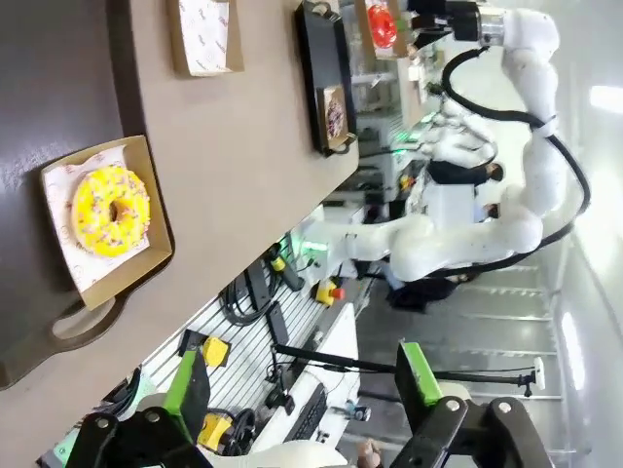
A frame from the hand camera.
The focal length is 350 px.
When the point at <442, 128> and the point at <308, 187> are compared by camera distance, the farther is the point at <442, 128>.
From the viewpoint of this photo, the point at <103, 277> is 33 cm away.
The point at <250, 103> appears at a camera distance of 57 cm.
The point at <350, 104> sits 98 cm from the camera.
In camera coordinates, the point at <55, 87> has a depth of 26 cm.
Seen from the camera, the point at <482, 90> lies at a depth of 416 cm.
